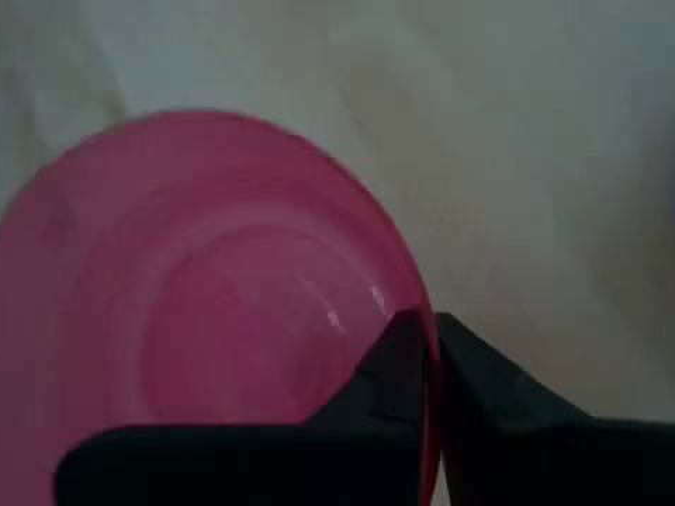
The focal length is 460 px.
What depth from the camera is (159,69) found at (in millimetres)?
216

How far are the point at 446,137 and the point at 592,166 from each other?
5.5cm

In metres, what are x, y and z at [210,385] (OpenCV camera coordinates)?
(-0.041, 0.043, 0.151)

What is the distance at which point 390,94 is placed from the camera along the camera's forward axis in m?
0.186

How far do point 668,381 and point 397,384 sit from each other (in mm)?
124

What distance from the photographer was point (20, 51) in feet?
0.788

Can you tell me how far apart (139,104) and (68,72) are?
0.047 m

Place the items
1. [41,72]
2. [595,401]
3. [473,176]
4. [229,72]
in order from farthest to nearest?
[41,72], [229,72], [473,176], [595,401]

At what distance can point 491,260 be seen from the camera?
6.40 inches

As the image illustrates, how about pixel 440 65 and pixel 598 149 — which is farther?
pixel 440 65

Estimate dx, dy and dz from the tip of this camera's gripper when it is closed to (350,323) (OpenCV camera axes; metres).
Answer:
(-0.015, 0.004, 0.041)

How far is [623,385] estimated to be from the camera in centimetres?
14.3

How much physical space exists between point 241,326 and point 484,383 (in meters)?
0.100

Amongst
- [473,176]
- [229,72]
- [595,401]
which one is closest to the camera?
[595,401]

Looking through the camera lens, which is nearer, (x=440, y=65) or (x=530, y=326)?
(x=530, y=326)

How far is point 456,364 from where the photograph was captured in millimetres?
75

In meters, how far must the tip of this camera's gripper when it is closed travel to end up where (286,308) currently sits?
0.057

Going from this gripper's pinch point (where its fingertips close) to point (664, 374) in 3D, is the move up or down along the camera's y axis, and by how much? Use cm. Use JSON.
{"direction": "down", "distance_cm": 2.1}

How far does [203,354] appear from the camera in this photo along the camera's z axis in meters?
0.154

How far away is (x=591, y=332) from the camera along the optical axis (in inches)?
5.88

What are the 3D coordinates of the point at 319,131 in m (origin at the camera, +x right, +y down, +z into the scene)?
(-0.007, -0.050, 0.190)

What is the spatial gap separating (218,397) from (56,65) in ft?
0.618

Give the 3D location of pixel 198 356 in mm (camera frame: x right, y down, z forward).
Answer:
(-45, 34, 154)

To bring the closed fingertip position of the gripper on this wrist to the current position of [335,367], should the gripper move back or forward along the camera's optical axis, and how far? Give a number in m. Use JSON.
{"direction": "forward", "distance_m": 0.038}

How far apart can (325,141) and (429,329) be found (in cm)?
11.6

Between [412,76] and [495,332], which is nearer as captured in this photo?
[495,332]

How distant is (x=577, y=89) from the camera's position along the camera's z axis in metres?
0.168
